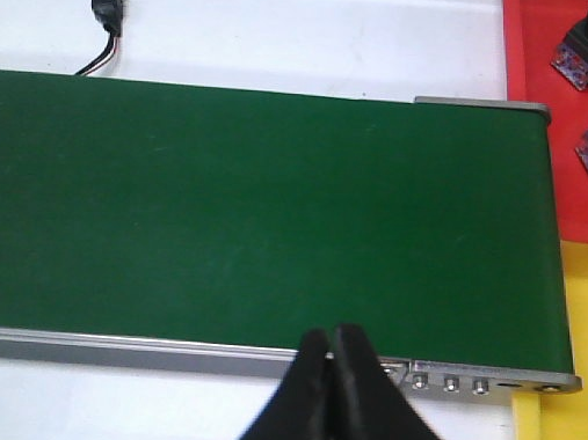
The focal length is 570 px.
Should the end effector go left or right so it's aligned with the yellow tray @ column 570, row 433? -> That's right.
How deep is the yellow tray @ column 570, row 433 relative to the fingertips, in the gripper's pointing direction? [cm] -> It's 15.8 cm.
